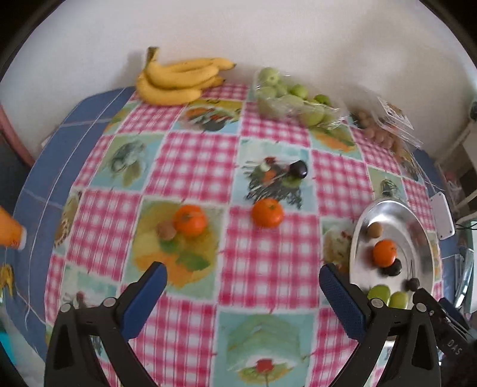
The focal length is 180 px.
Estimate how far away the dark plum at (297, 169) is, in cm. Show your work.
Physical size ≈ 2.8 cm
Endpoints: (296, 178), (300, 159)
Size in pixels = √((300 - 296)² + (178 - 159)²) = 19 px
Distance = focal length × physical size / size in pixels = 180 × 2.8 / 19 = 26.5 cm
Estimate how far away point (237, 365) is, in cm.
15.4
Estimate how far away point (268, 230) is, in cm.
22.8
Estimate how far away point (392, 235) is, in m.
0.237
